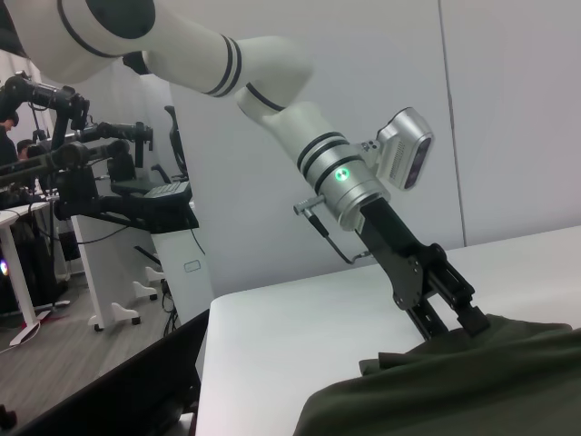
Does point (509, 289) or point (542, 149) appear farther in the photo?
point (542, 149)

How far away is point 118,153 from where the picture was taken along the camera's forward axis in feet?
5.969

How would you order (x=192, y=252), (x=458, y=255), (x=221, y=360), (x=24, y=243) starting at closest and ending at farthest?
1. (x=221, y=360)
2. (x=458, y=255)
3. (x=192, y=252)
4. (x=24, y=243)

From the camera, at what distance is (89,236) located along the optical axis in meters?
3.099

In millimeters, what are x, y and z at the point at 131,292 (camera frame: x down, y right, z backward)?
(455, -1029, -3457)

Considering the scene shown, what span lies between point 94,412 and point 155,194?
1008mm

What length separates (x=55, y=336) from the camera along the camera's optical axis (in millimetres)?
3061

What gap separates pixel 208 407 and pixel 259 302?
0.272 metres

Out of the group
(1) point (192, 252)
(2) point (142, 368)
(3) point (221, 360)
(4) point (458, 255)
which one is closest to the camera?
(3) point (221, 360)

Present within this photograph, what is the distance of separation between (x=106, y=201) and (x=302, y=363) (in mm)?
1159

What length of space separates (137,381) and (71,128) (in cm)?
101.9

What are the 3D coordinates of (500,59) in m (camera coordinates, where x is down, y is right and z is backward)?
(-0.235, 0.300, -0.812)

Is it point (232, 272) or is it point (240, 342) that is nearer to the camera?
point (240, 342)

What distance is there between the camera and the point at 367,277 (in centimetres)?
78.1

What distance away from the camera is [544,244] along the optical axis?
0.781 metres

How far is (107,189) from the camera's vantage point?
166.0 centimetres

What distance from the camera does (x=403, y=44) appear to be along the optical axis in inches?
31.43

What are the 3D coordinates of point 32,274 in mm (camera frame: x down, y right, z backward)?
(350, -1686, -3555)

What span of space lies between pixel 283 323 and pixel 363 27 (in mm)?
435

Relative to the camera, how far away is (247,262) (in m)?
0.845

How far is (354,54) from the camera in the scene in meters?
0.796

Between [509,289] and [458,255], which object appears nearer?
[509,289]

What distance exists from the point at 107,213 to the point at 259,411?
1276 millimetres
